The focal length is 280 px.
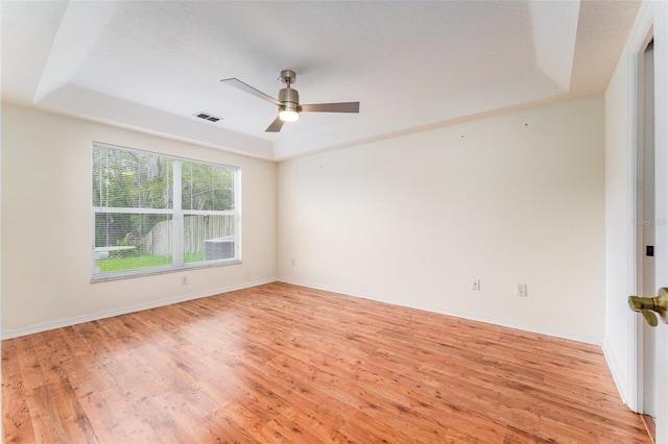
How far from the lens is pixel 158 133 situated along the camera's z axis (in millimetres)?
3789

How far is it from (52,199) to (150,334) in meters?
1.87

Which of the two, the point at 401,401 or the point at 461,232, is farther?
the point at 461,232

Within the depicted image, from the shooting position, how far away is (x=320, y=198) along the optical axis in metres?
4.82

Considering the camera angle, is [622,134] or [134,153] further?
[134,153]

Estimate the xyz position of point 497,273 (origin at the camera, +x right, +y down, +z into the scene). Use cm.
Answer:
(183, 58, 315)

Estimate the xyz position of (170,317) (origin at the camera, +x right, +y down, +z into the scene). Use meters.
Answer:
(-2.01, 1.18, 3.46)

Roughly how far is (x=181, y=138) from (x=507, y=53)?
13.0 ft

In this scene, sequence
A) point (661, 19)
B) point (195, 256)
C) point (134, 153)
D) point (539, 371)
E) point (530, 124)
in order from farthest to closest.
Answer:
point (195, 256), point (134, 153), point (530, 124), point (539, 371), point (661, 19)

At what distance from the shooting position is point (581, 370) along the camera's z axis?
2.20 m

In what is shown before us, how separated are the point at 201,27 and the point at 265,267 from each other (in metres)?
4.01

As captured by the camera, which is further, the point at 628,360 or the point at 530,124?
the point at 530,124

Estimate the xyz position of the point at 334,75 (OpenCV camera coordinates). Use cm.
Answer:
(1, -146, 279)

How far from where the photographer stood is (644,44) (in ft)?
5.36

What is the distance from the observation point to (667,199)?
2.02ft

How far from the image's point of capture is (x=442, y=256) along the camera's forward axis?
139 inches

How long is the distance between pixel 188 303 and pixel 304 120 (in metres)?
3.12

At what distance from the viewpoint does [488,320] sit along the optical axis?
3178mm

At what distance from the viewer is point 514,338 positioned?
2781 millimetres

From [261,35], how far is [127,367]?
112 inches

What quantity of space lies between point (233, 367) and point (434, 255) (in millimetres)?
2582

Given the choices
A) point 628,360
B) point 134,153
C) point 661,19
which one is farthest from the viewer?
point 134,153

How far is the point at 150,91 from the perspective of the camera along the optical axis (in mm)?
3092
